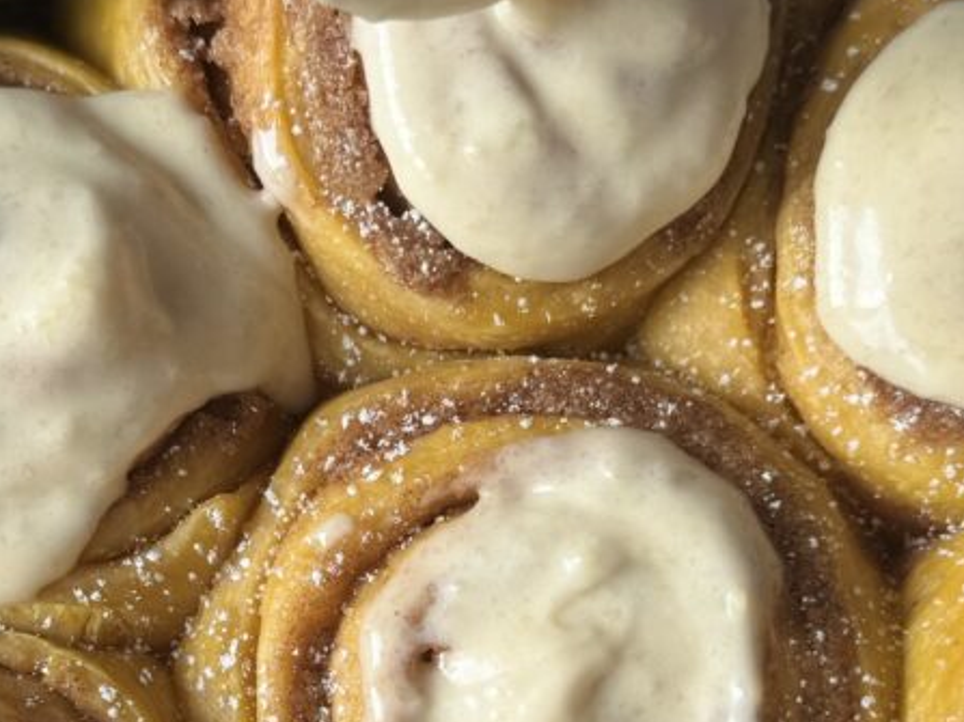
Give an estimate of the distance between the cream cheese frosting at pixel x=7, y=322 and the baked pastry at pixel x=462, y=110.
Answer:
5.6 cm
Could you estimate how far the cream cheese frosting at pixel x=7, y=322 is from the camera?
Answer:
36.5 cm
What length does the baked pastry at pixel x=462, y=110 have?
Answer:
8.1 cm
